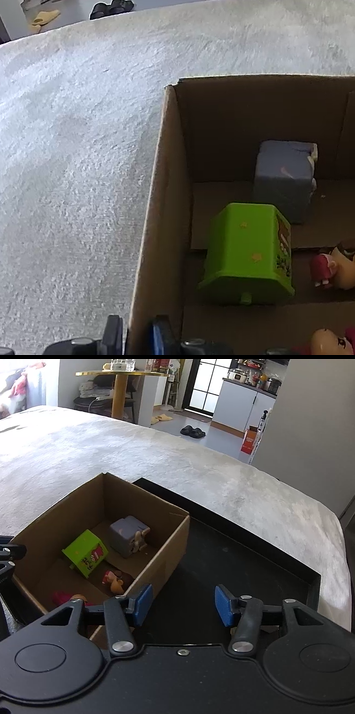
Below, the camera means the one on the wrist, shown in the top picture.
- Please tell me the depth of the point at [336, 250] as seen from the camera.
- Roughly 20.5cm.
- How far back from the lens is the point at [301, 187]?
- Roughly 22.4cm.
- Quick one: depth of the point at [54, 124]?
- Roughly 41.4cm.
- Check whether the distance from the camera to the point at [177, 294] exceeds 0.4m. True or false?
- False.
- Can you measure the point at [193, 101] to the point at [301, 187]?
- Roughly 8.5cm.
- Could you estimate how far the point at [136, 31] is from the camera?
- Roughly 59.6cm.
